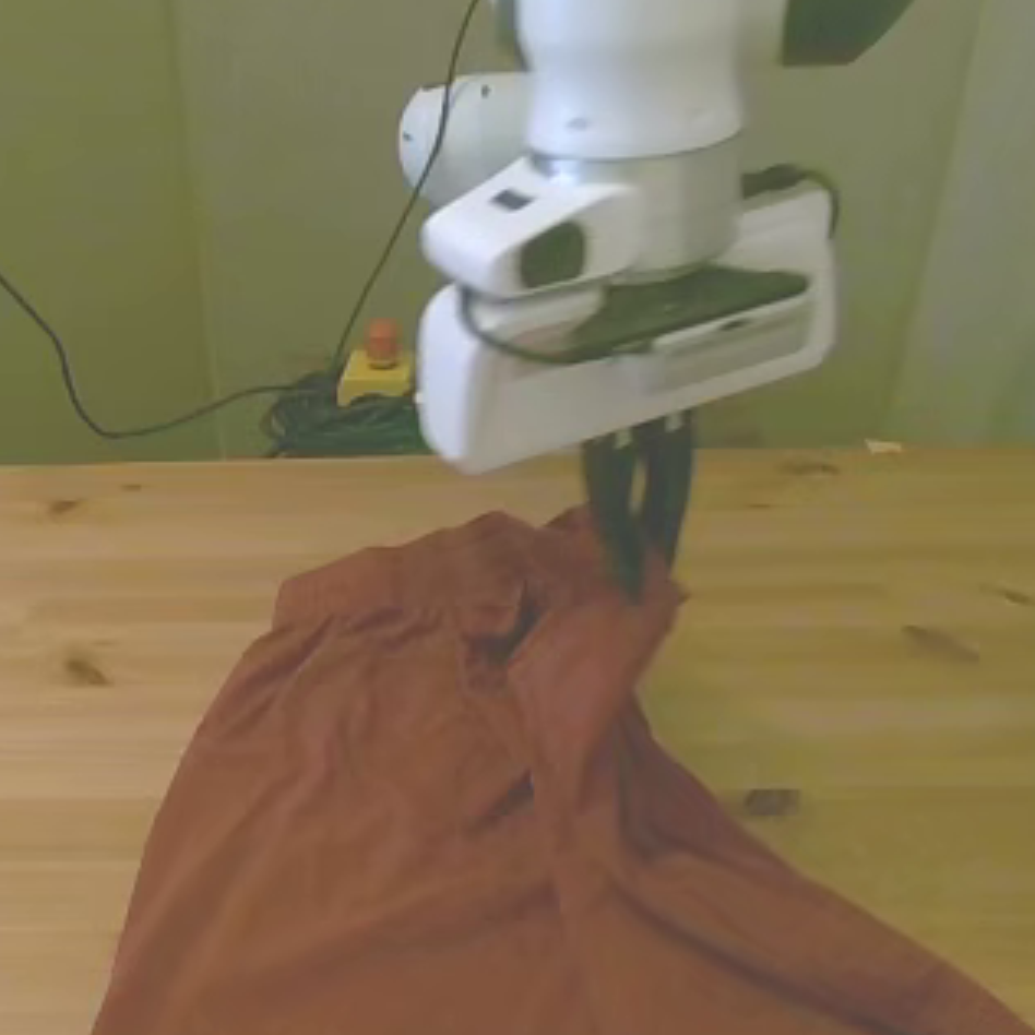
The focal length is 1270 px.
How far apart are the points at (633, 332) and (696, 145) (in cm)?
8.8
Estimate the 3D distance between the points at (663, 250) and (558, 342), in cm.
5.8
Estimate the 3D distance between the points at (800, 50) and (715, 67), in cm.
8.7
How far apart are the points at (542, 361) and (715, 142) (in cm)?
10.9
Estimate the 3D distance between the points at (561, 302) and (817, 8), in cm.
16.4
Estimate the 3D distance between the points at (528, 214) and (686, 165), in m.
0.062
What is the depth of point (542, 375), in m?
0.540
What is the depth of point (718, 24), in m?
0.473
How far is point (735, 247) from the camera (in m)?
0.548
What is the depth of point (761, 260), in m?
0.556
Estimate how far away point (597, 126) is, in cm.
48.6
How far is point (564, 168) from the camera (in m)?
0.498
